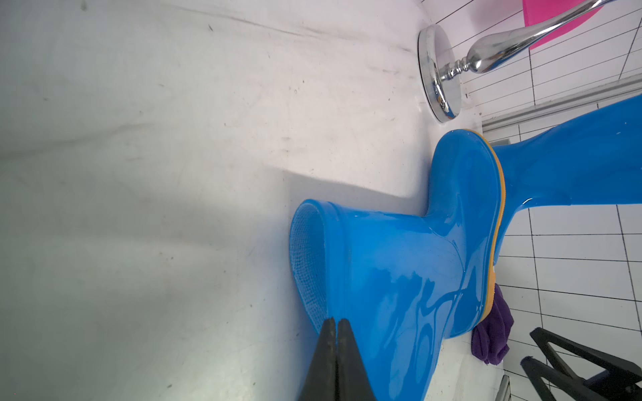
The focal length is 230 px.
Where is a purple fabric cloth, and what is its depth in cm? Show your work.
Pixel: (489, 347)
Edge pixels: (481, 359), (507, 305)
Size in pixels = sqrt((507 - 481)^2 + (359 - 305)^2) = 60 px
Real size: about 10.8 cm
Depth = focal length * real size / size in pixels = 230 * 10.8 / 60 = 41.4 cm
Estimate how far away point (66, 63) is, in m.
0.077
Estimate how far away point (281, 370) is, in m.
0.128
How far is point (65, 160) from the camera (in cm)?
7.5
